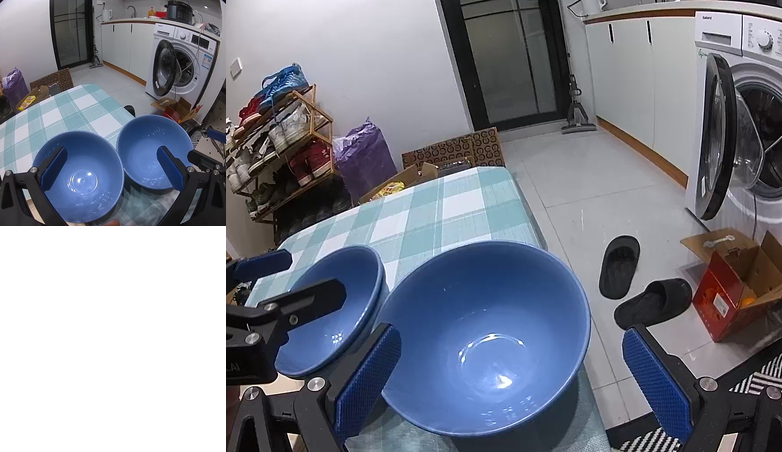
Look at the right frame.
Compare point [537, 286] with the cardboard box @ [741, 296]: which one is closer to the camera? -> point [537, 286]
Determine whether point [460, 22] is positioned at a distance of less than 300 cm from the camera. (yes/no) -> yes
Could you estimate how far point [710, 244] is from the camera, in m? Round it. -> roughly 0.64 m
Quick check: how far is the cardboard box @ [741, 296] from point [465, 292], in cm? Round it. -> roughly 62 cm
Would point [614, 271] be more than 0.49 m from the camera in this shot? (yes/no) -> yes
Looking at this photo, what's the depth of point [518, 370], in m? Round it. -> roughly 0.22 m
